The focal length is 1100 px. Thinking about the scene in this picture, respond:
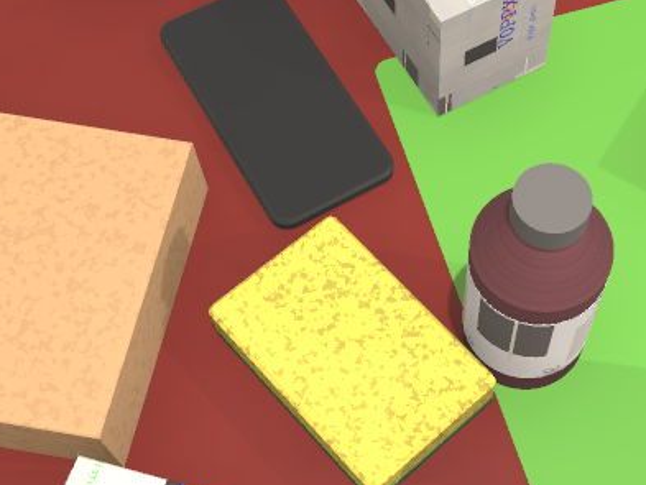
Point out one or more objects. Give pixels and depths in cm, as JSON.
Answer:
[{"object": "phone", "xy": [276, 104], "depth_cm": 57.3}]

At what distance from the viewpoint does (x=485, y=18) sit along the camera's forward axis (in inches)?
20.44

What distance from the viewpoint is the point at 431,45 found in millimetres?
530

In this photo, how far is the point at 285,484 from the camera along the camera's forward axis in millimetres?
489

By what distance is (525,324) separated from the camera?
0.435m

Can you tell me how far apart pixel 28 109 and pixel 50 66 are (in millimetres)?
28

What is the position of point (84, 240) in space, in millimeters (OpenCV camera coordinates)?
(-104, 0, 503)

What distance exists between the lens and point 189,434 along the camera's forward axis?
50.3 centimetres

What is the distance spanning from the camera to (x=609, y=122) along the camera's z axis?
22.17 inches

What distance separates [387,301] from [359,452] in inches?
2.81

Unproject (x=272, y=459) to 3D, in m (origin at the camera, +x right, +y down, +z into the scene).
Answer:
(-0.023, 0.097, 0.495)

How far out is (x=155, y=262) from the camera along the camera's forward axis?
49.7cm

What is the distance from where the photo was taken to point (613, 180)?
0.547 m
